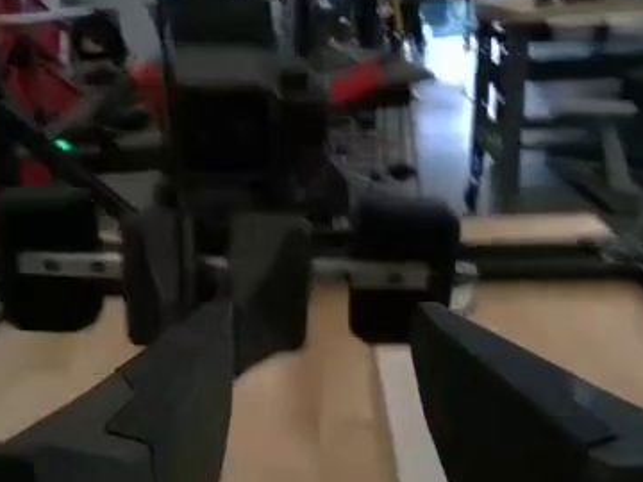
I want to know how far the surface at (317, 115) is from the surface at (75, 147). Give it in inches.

about 34.8 in

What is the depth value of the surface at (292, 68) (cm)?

about 24.7 cm

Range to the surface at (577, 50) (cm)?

about 278.6 cm

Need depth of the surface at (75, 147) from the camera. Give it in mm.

about 1002 mm

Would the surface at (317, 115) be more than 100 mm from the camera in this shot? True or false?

true

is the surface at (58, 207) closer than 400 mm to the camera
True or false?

true

